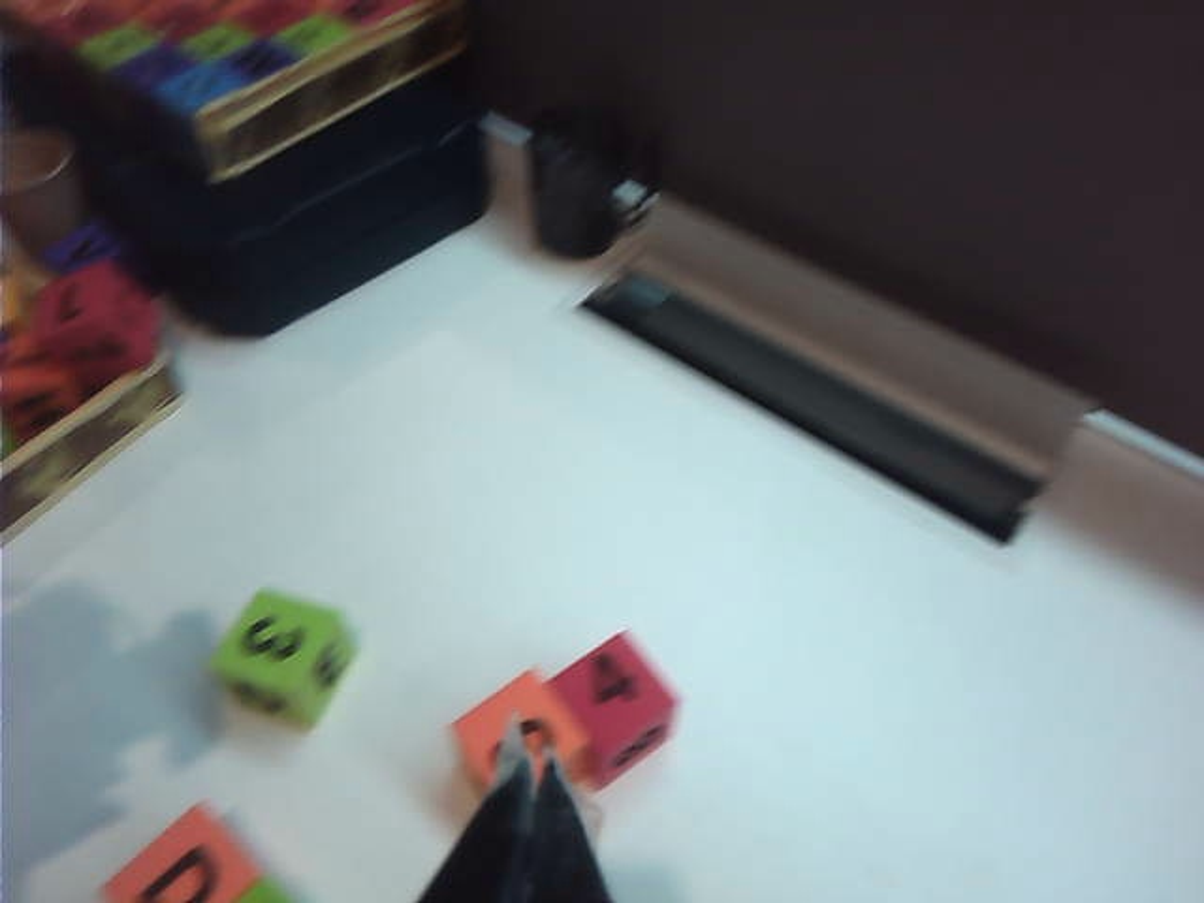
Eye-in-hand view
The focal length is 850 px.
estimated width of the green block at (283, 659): 65 millimeters
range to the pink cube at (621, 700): 446 millimeters
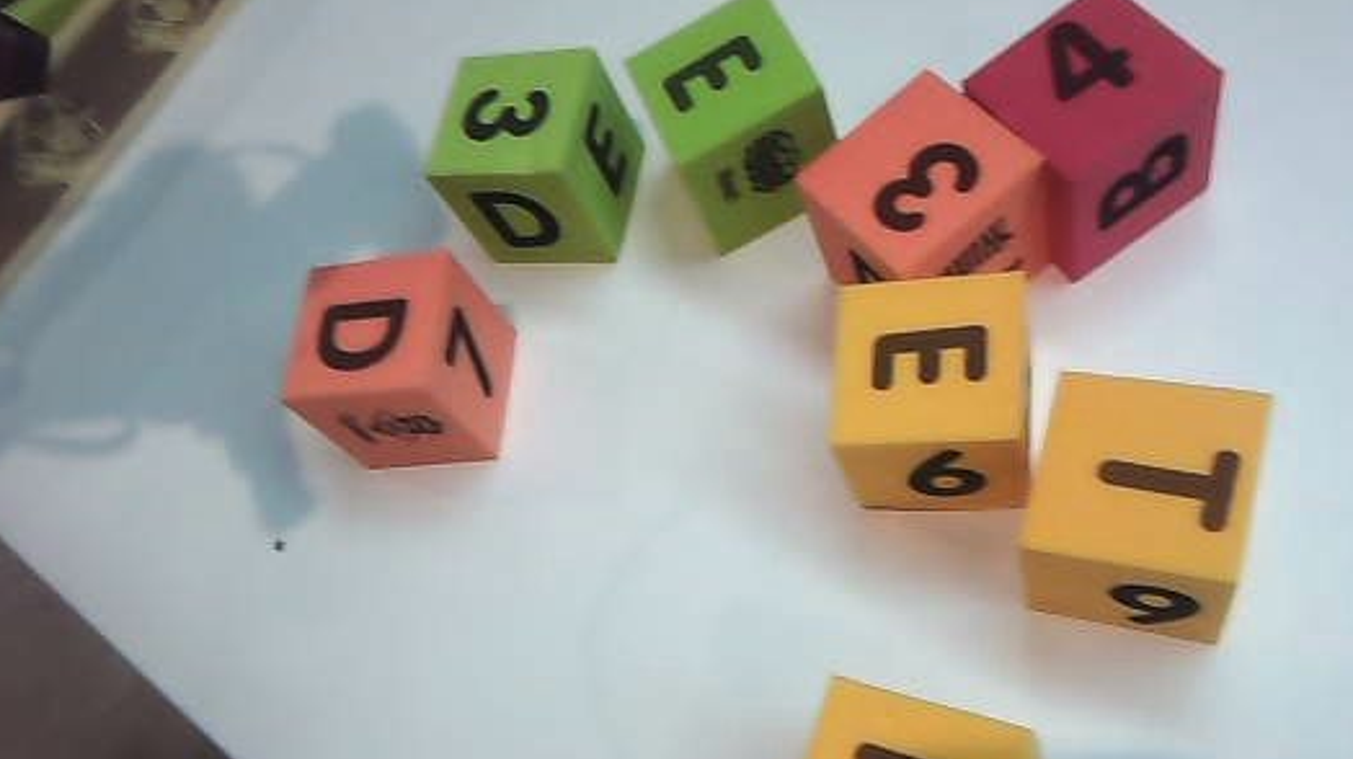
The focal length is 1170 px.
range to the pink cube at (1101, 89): 330 millimeters
